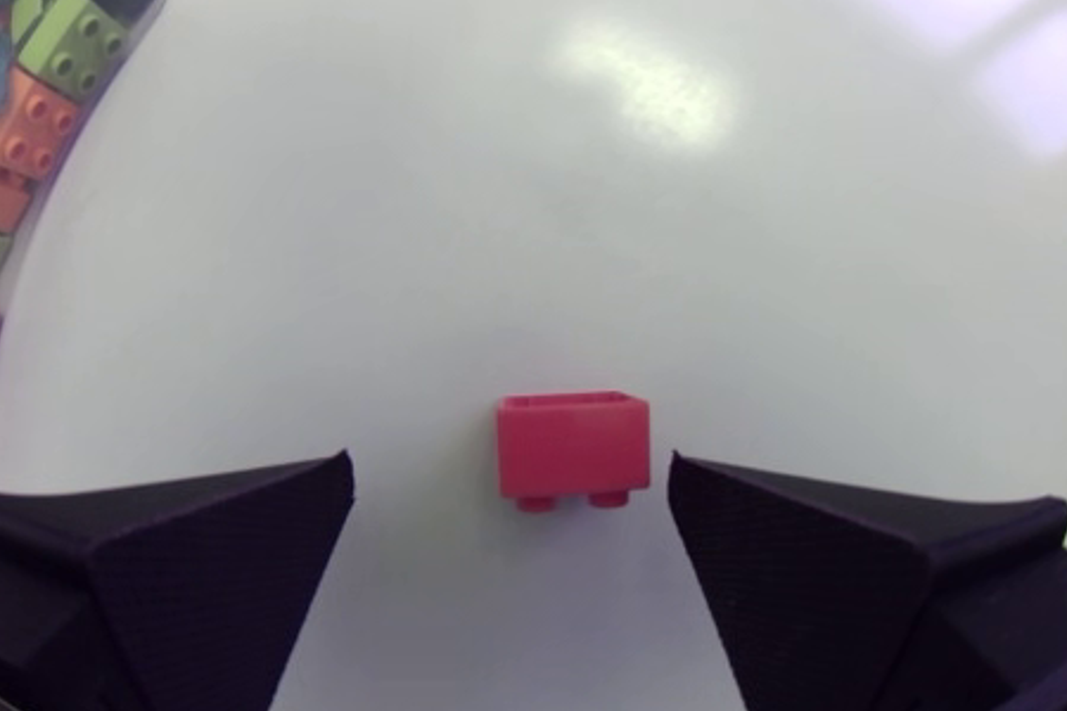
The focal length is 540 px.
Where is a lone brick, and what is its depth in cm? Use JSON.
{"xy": [570, 446], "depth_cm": 10.8}
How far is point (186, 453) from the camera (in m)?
0.14
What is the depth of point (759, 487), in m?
0.07
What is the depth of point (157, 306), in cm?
14.1
